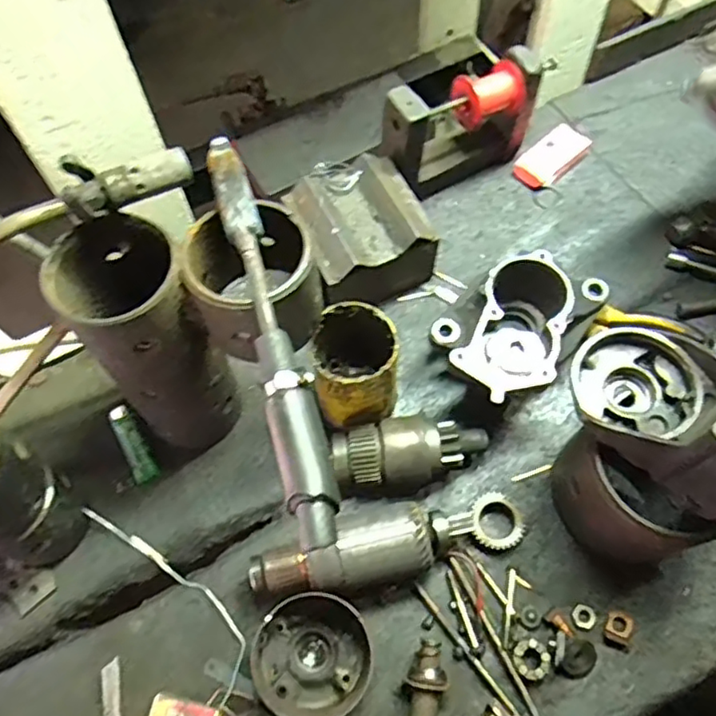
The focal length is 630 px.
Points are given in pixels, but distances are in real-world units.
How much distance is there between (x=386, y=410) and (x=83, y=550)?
11.60 inches

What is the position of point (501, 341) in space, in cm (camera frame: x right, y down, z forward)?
(12.9, -1.5, 56.3)

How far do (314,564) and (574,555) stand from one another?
23.3cm

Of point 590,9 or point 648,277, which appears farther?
point 590,9

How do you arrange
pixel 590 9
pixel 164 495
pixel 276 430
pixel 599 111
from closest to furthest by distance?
pixel 276 430, pixel 164 495, pixel 599 111, pixel 590 9

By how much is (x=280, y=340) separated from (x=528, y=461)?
0.316m

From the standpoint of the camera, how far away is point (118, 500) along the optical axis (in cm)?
56.9

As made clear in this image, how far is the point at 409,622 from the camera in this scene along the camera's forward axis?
53.1 cm

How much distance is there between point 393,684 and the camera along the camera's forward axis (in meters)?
0.510

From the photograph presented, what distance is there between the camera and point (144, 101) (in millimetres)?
656

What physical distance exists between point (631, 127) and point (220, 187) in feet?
1.946

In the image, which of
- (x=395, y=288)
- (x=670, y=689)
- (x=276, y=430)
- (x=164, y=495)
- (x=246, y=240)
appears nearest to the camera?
(x=276, y=430)

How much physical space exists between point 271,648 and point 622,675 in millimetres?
284

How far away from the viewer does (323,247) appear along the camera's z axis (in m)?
0.597

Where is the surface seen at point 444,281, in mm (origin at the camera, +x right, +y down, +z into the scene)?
(93, -82, 674)

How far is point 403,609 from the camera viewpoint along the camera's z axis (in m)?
0.536

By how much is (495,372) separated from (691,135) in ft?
1.524

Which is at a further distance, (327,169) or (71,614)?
(327,169)

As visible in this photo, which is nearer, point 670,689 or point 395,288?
point 670,689

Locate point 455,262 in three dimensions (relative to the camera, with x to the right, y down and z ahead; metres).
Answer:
(0.108, -0.106, 0.695)

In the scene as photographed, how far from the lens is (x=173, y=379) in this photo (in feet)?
1.553

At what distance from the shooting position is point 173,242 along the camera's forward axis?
414mm

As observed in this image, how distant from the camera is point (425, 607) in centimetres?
53.5
